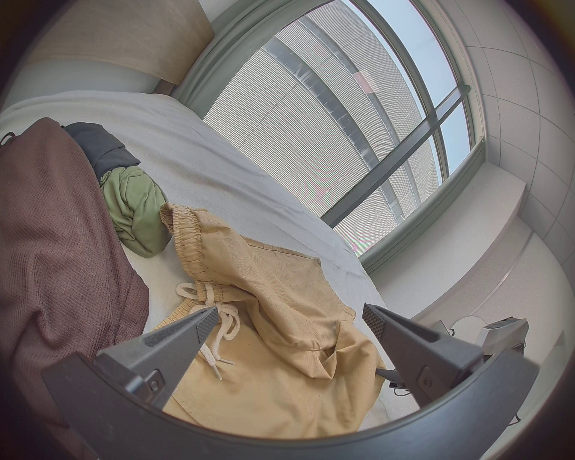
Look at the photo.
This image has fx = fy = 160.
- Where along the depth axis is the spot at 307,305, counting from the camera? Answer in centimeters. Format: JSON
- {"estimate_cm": 30.1}
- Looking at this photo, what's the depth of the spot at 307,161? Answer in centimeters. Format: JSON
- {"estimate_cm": 119.5}
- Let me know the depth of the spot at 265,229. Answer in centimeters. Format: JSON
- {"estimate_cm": 42.4}
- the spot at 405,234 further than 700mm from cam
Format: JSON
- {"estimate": true}
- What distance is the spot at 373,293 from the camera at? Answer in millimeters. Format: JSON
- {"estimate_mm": 912}
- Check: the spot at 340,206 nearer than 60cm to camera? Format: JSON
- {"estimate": false}
